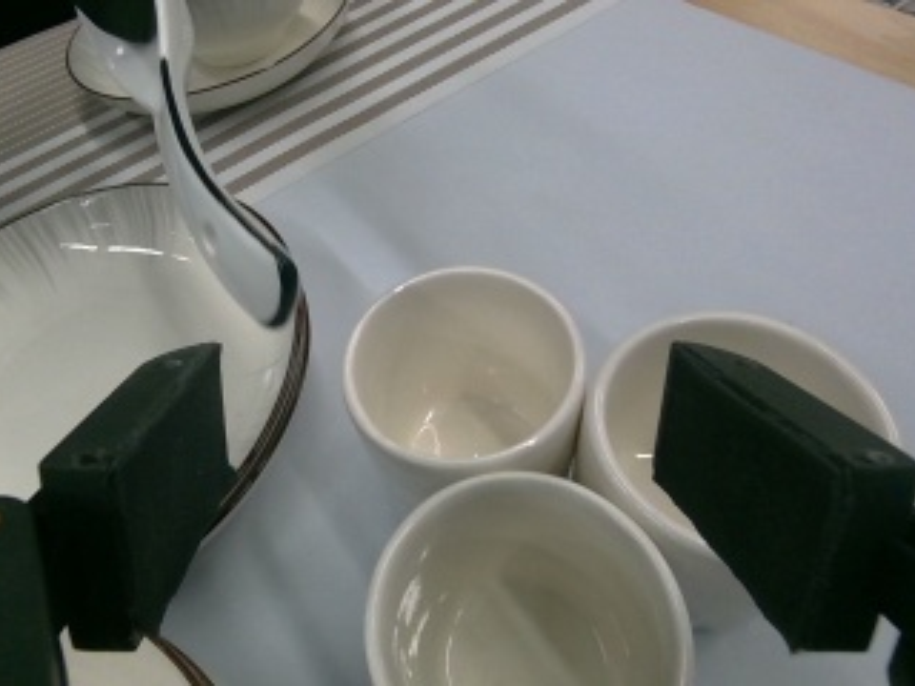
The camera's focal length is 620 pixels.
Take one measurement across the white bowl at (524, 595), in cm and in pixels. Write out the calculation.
Real size ≈ 6.0 cm
Opposite edges: (373, 578), (673, 578)
Size in the image = 673 - 373 = 300 px
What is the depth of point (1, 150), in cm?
38.5
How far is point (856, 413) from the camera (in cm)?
13.6
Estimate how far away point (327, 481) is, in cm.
21.9
